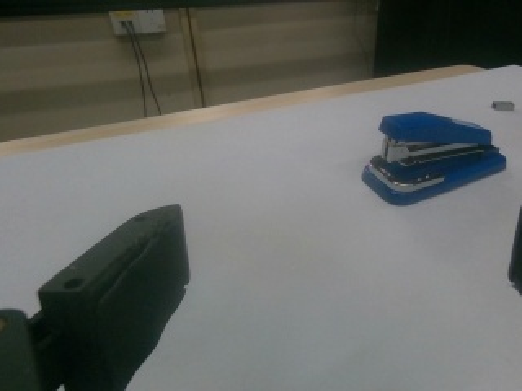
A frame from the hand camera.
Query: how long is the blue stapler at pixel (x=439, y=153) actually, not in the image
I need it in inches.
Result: close to 4.5 in
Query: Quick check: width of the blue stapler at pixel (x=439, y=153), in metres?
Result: Approximately 0.068 m.
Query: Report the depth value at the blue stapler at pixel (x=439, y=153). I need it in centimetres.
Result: About 29.9 cm from the camera.
